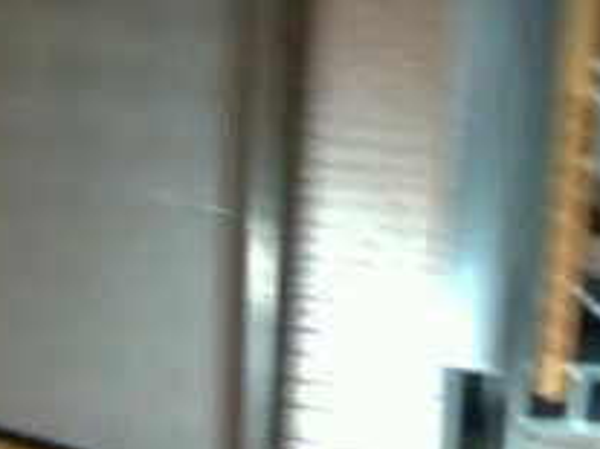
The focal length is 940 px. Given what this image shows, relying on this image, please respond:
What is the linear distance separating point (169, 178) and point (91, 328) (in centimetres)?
4.9

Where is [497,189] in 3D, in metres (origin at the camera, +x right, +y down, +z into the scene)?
(0.026, -0.004, 0.120)

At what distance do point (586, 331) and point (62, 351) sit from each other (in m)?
0.138

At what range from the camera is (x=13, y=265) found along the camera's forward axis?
26.1 cm

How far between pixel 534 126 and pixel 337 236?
0.122 meters

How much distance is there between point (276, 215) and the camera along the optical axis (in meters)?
0.238

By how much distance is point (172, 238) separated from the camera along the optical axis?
248 mm

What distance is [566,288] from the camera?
21.4cm

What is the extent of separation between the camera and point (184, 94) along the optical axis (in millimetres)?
232

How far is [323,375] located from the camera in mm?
254

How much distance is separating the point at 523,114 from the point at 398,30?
0.337 ft

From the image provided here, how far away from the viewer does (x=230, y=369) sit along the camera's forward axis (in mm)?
258

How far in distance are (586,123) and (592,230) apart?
30mm

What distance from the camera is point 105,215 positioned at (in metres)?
0.250

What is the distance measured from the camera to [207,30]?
22.5cm

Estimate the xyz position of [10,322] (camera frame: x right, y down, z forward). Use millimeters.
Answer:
(-73, 25, 268)

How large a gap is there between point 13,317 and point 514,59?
188 mm

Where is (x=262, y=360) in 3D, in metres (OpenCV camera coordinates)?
(-0.008, 0.035, 0.254)
